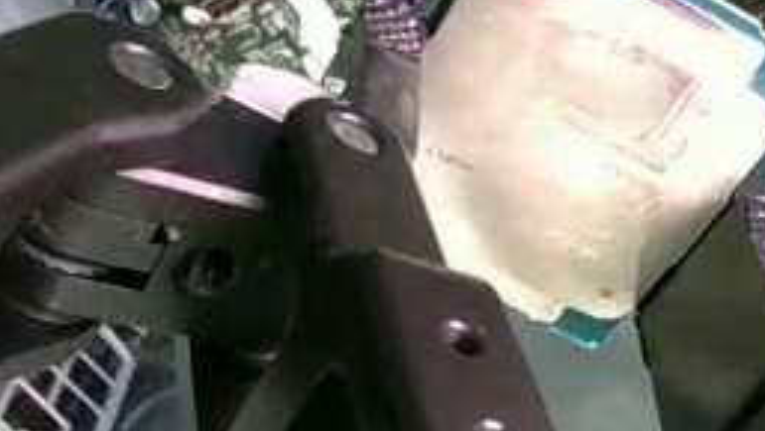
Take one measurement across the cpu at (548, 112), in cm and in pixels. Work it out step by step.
Actual size ≈ 4.1 cm
Edge pixels: (430, 43), (715, 210)
Apparent size = sqrt((715 - 430)^2 + (210 - 43)^2) = 330 px
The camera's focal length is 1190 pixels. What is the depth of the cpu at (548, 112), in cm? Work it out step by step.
Distance = focal length * actual size / apparent size = 1190 * 4.1 / 330 = 14.8 cm
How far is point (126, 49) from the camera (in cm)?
10.5
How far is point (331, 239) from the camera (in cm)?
9.5
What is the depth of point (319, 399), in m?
0.090
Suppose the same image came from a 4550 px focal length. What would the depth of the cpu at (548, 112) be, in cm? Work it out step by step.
Distance = focal length * actual size / apparent size = 4550 * 4.1 / 330 = 56.5 cm
